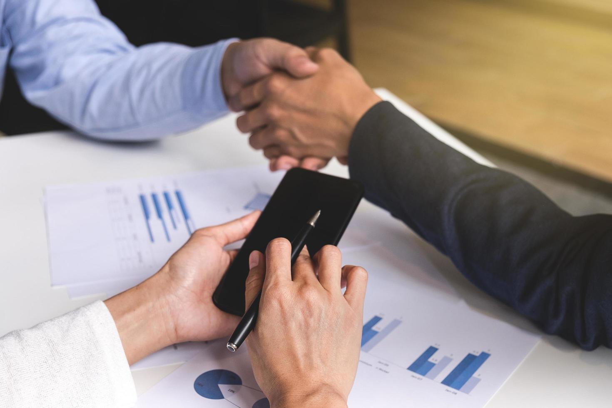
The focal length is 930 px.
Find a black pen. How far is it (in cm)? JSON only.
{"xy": [255, 305], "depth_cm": 69.6}
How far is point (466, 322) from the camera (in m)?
0.789
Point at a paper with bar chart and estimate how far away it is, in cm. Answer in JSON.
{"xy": [140, 222], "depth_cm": 89.4}
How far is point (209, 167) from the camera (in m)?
1.010
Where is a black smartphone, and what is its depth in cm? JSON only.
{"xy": [290, 222], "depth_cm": 80.3}
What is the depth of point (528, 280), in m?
0.778
